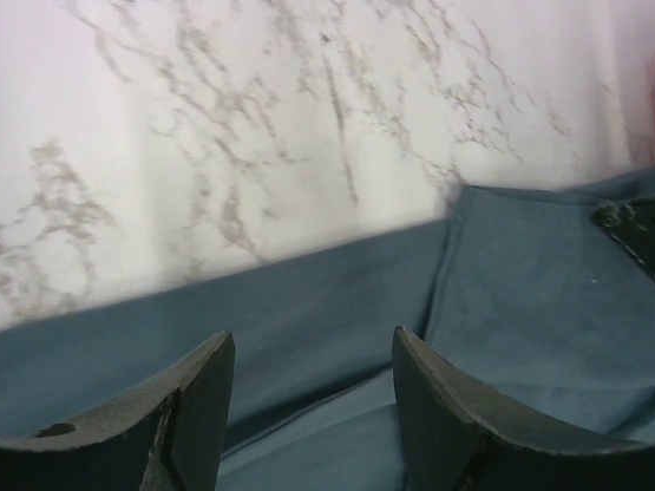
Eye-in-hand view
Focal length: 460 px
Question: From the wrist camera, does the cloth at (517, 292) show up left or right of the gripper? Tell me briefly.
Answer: Right, I think.

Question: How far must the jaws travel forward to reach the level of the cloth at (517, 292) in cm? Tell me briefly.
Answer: 10.2 cm forward.

